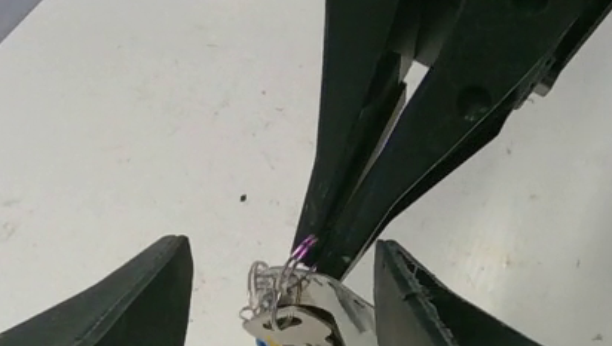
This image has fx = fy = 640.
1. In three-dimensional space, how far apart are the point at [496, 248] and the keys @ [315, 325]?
25.7 cm.
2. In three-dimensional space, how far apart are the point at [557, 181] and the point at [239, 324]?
23.9 cm.
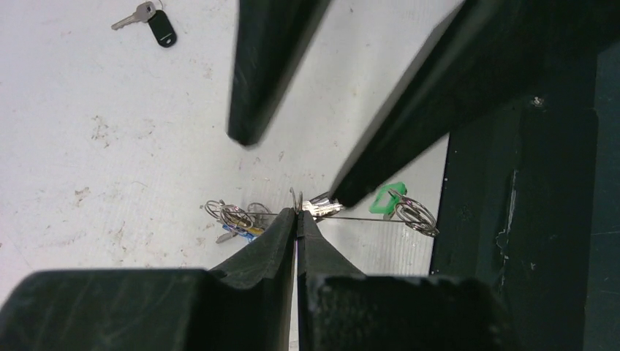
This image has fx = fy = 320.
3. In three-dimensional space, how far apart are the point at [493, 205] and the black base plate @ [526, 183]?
3.8 cm.
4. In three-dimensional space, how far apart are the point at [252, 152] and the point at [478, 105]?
26.9 cm.
